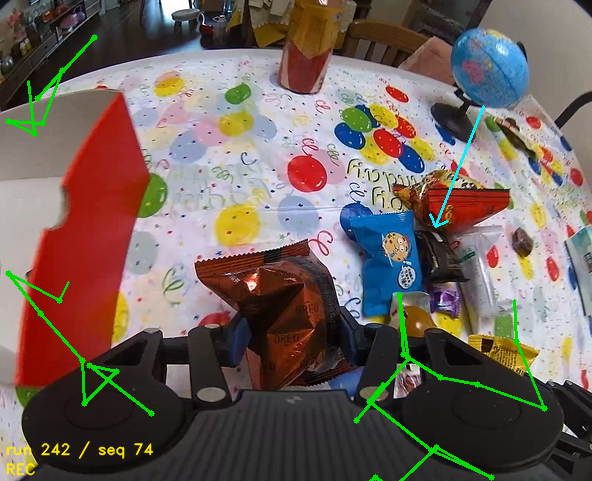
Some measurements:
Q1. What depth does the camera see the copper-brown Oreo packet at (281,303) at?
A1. The camera is separated from the copper-brown Oreo packet at (281,303) by 123 millimeters.

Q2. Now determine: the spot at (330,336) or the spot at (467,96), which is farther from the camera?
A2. Comparing the spot at (330,336) with the spot at (467,96), the object at greater depth is the spot at (467,96).

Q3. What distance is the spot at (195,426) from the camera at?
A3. In this image, the depth of the spot at (195,426) is roughly 47 millimeters.

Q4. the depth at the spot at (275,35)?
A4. From the look of it, the spot at (275,35) is 1472 millimeters from the camera.

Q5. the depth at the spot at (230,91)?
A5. From the lens, the spot at (230,91) is about 329 millimeters away.

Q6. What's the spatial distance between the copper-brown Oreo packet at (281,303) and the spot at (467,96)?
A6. The distance separating the copper-brown Oreo packet at (281,303) and the spot at (467,96) is roughly 453 millimeters.

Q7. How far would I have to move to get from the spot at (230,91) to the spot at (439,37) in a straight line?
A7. The distance from the spot at (230,91) to the spot at (439,37) is 3362 millimeters.

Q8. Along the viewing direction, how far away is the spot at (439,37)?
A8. The camera depth at the spot at (439,37) is 2160 millimeters.

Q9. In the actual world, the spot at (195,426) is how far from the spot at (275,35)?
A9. Straight-line distance, the spot at (195,426) to the spot at (275,35): 2048 millimeters.

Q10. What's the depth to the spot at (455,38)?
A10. The depth of the spot at (455,38) is 2075 millimeters.

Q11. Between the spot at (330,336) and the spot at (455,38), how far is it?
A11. The vector from the spot at (455,38) to the spot at (330,336) has a length of 3618 millimeters.

